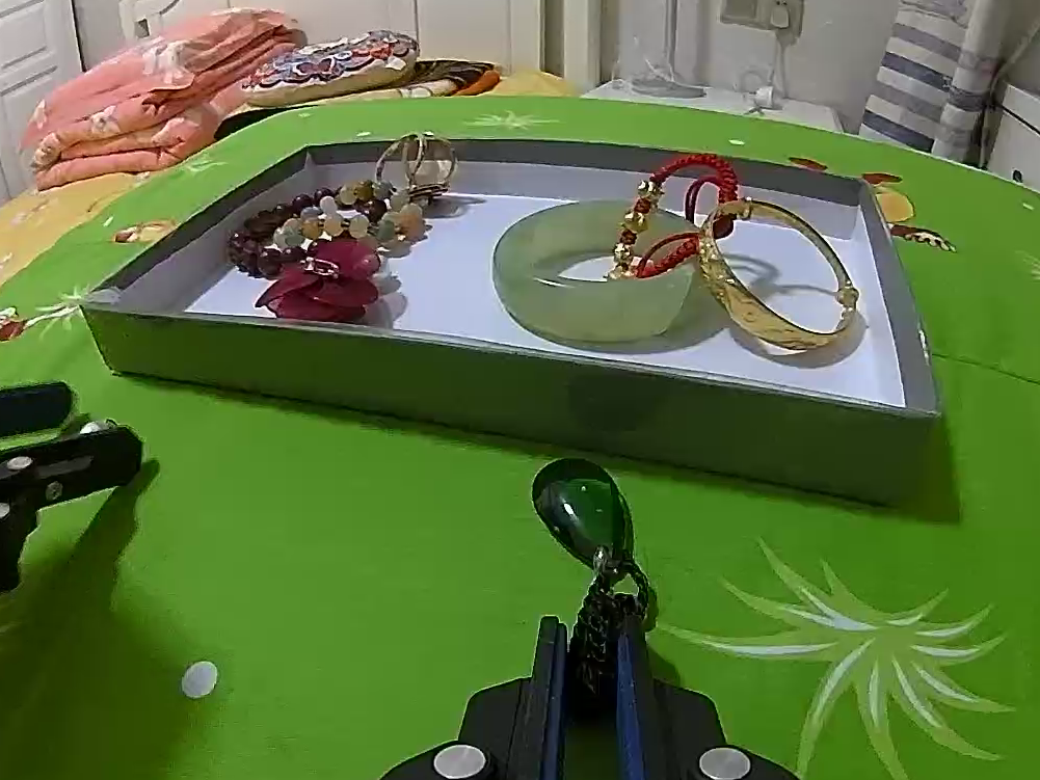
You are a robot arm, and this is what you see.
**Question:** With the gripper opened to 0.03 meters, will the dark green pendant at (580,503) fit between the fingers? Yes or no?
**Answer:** Yes.

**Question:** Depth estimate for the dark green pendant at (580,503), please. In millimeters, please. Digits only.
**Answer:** 151

